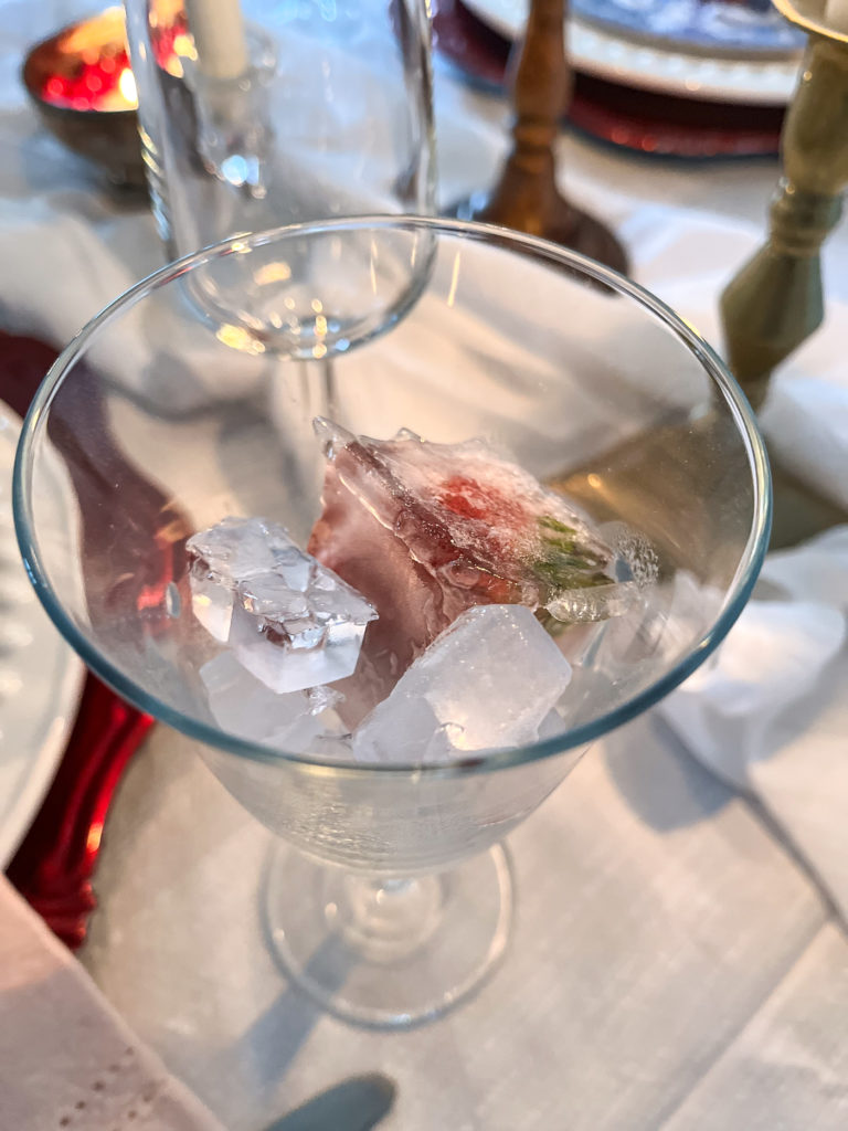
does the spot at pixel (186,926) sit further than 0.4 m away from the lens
No.
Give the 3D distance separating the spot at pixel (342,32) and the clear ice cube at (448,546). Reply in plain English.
Estimated: 0.122 m.
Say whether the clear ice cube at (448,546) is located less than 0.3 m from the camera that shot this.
Yes.
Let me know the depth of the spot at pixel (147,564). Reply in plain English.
0.221 m.
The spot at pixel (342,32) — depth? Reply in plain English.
Looks like 0.276 m.
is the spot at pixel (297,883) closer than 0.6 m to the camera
Yes.
